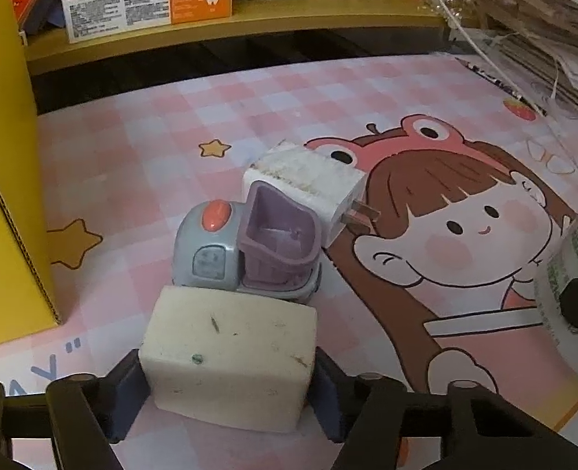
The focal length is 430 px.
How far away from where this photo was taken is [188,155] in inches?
10.27

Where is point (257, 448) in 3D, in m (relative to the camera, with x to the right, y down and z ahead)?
(-0.010, 0.076, 0.142)

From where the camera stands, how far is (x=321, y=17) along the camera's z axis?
38.1 cm

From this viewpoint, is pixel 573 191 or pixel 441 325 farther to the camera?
pixel 573 191

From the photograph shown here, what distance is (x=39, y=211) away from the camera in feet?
0.640

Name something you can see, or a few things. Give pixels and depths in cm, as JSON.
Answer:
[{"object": "white block", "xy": [228, 363], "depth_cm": 11.9}]

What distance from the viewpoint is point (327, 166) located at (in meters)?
0.218

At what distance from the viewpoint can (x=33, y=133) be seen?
24.3cm

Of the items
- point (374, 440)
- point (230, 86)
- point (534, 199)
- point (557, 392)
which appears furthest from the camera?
point (230, 86)

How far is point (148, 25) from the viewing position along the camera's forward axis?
1.047ft

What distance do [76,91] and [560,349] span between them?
382mm

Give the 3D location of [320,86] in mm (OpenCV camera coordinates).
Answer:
(28, -123, 345)

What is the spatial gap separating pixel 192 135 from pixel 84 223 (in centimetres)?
10.0

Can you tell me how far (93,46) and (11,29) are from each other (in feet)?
0.317

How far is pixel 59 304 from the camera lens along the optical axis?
0.571 ft

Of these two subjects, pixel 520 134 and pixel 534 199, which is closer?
pixel 534 199

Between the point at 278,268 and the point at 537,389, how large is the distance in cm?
13.4

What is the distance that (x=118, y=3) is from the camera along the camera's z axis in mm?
293
